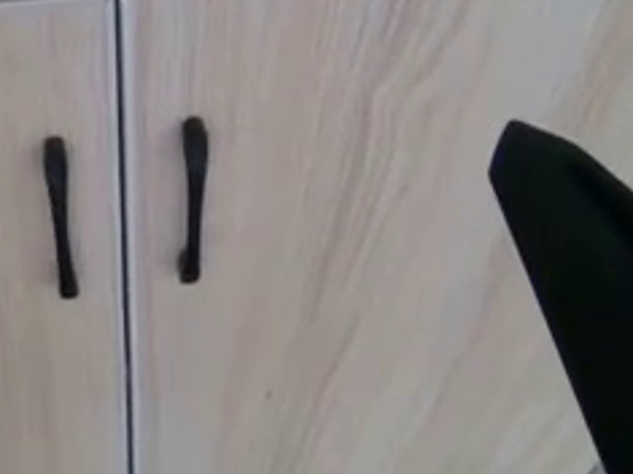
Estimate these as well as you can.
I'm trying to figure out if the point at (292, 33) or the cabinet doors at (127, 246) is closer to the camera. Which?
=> point at (292, 33)
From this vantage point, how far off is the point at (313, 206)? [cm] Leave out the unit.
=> 56.9
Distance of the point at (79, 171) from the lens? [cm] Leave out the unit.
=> 48.5
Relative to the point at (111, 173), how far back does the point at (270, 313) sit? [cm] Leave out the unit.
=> 17.1
